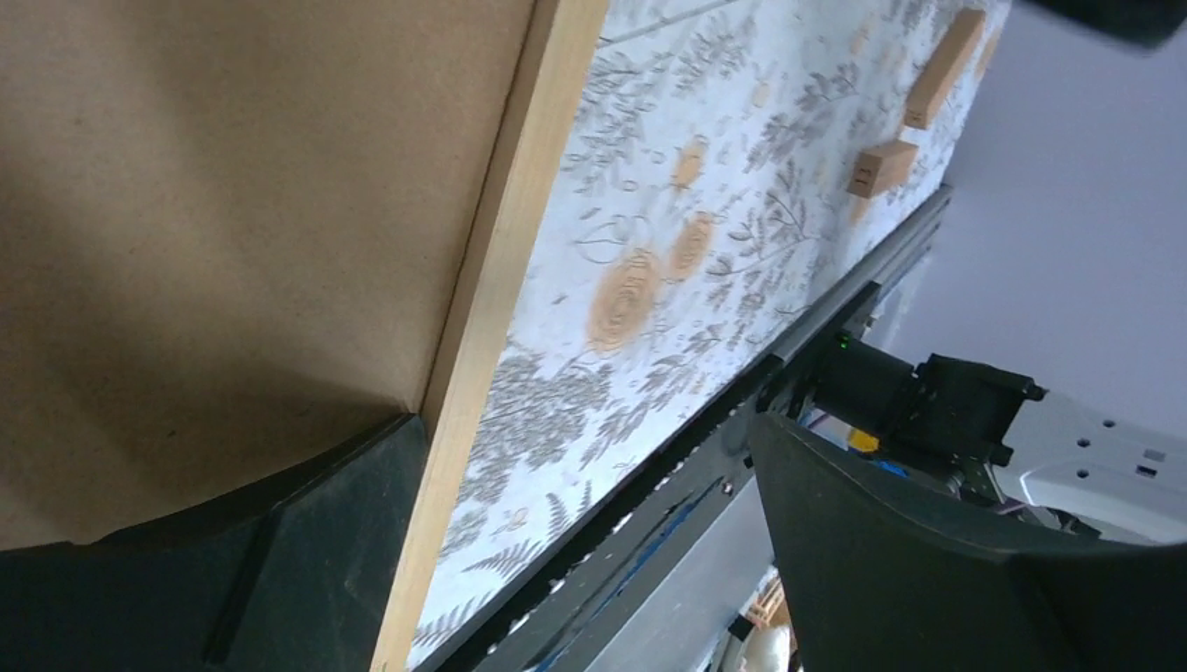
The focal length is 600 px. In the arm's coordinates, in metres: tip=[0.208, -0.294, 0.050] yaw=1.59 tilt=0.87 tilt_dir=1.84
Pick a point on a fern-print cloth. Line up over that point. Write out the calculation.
Fern-print cloth: at (706, 227)
Going straight down, the gripper lands at: (505, 365)
Gap right in the picture ≈ 0.119 m
Gap up in the picture ≈ -0.010 m (measured in the arm's xy plane; from this camera angle, the point appears above the landing spot)
Picture right, in the arm's axes = (cos(yaw), sin(yaw)) = (cos(1.59), sin(1.59)) = (-0.019, 1.000)
Picture up, in the arm's axes = (-sin(yaw), cos(yaw)) = (-1.000, -0.019)
Move = gap right * picture right + gap up * picture up = 0.119 * (-0.019, 1.000) + (-0.010) * (-1.000, -0.019) = (0.008, 0.119) m
New position = tip + move = (0.208, -0.294) + (0.008, 0.119) = (0.216, -0.175) m
Distance to move = sqrt(0.008^2 + 0.119^2) = 0.119 m
Lined up before the move (within 0.02 m)? 0.119 >= 0.02, so no
